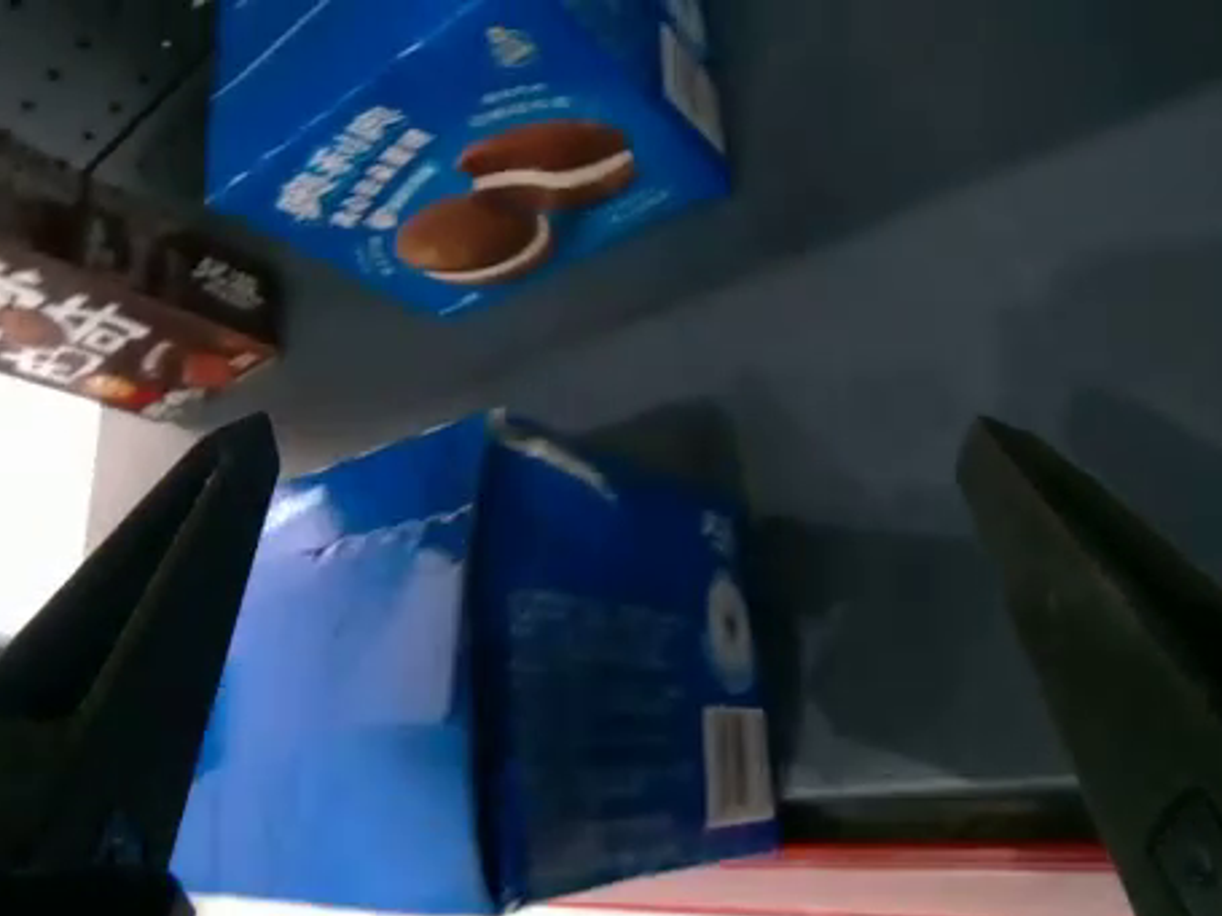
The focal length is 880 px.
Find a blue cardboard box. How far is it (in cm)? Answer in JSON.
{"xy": [495, 672], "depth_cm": 13.3}
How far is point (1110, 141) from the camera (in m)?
0.180
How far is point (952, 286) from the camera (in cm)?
19.4
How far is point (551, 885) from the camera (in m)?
0.131
